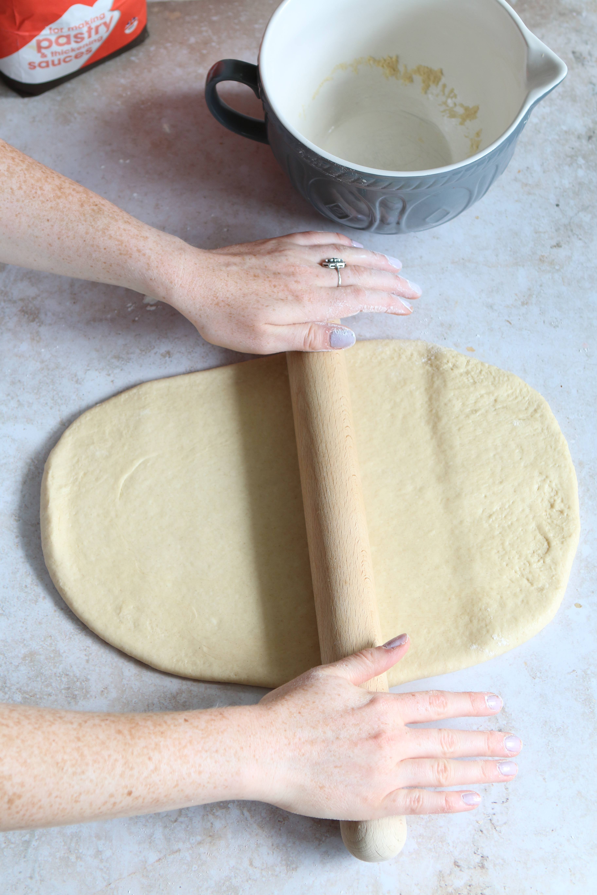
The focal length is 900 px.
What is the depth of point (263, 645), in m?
0.598
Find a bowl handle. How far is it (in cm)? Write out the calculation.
Location: (224, 109)
Edges: (221, 59), (250, 139)
Size in pixels = sqrt((250 - 221)^2 + (139 - 59)^2) = 85 px
Actual size ≈ 6.1 cm
Depth = focal length * actual size / size in pixels = 900 * 6.1 / 85 = 64.6 cm
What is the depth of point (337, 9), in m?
0.644
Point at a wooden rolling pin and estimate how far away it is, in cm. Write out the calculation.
Location: (337, 544)
Edges: (315, 354), (376, 859)
Size in pixels = sqrt((376 - 315)^2 + (859 - 354)^2) = 509 px
Actual size ≈ 32.5 cm
Depth = focal length * actual size / size in pixels = 900 * 32.5 / 509 = 57.5 cm
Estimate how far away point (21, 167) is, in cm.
59.8
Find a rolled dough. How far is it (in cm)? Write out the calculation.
Location: (238, 520)
Edges: (46, 529), (574, 498)
Size in pixels = sqrt((574 - 46)^2 + (529 - 498)^2) = 529 px
Actual size ≈ 36.7 cm
Depth = focal length * actual size / size in pixels = 900 * 36.7 / 529 = 62.4 cm
